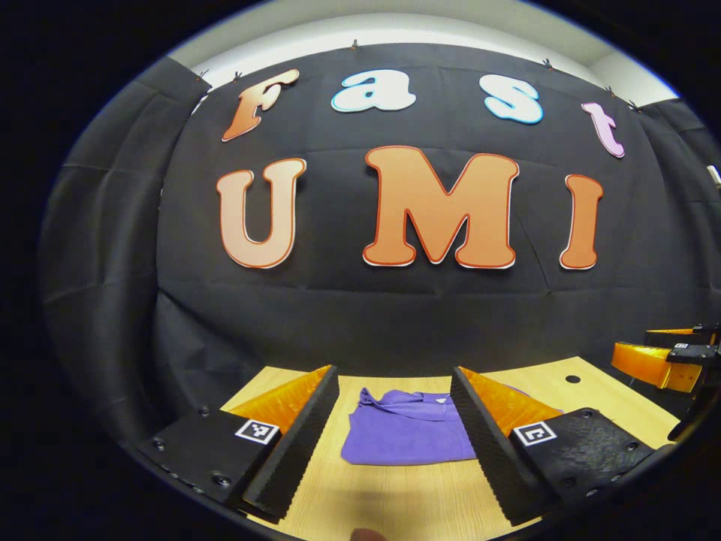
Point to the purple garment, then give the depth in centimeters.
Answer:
(403,436), 30.3 centimeters

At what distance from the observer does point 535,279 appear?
49.1 centimetres

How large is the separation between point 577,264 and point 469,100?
594 millimetres

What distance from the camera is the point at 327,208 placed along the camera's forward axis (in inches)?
22.55

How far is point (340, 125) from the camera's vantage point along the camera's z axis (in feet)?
1.778

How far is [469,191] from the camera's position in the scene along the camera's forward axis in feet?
1.558

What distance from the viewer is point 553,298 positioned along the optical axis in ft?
1.618

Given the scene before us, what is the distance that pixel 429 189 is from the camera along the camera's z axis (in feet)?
1.633

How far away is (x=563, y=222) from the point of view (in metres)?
0.443

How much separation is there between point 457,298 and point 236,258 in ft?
2.063

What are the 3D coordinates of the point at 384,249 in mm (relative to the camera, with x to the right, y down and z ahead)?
(56, -56, 551)

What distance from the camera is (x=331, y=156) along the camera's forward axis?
55.3 cm

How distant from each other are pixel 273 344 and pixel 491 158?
83.9 centimetres

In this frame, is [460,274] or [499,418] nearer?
[499,418]

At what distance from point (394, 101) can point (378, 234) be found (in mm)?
437

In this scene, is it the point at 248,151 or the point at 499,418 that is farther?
the point at 248,151

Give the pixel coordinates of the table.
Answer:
(396, 503)

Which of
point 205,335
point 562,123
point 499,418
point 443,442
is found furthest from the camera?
point 205,335

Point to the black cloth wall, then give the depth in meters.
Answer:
[396, 315], 0.589 meters

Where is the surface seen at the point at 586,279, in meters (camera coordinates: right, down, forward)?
(0.638, 0.023, 0.461)
